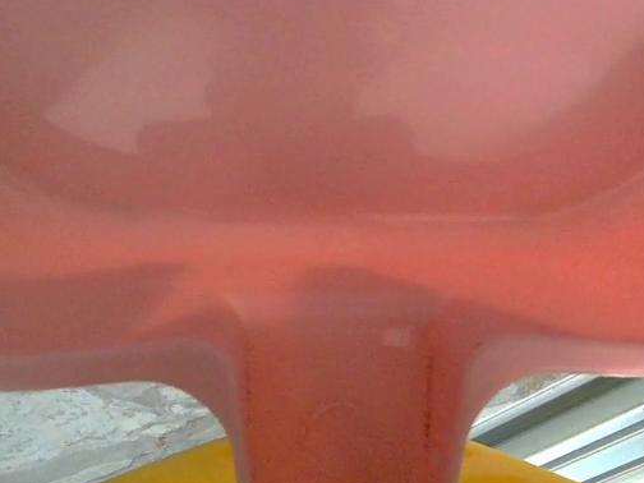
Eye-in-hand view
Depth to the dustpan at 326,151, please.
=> 8.1 cm.
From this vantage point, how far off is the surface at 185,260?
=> 6.8 cm.
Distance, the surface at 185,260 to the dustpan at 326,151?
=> 2.8 cm.
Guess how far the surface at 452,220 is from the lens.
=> 8.2 cm.
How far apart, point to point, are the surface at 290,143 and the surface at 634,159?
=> 5.6 cm.
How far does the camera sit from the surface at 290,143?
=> 8.0 cm.
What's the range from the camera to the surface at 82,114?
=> 7.9 cm.
